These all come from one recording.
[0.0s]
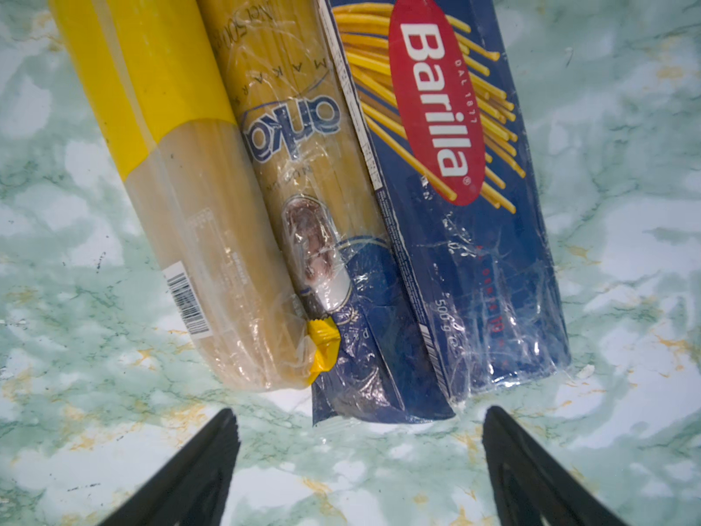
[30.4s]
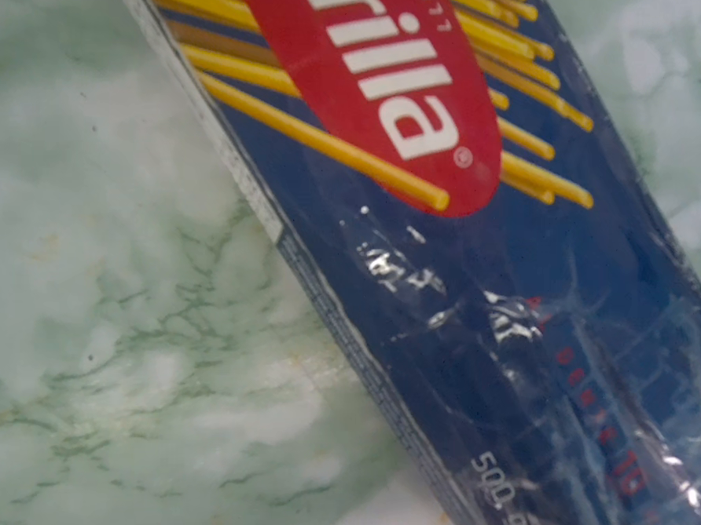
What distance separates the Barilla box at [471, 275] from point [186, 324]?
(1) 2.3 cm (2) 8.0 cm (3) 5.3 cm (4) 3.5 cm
(2)
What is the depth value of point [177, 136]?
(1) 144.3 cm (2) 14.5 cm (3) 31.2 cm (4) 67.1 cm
(2)
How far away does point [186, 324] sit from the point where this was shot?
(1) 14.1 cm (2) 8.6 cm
(1)
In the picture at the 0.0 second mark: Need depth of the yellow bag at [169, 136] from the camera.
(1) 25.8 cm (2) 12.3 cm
(2)
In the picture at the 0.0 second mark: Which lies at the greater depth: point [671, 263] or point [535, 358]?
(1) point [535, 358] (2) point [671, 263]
(2)
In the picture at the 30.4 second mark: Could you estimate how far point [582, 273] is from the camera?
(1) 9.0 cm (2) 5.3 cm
(1)
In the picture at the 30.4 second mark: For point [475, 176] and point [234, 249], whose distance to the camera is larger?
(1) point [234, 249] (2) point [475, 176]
(1)
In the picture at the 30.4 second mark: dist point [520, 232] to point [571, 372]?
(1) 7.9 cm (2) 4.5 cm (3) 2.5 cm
(3)
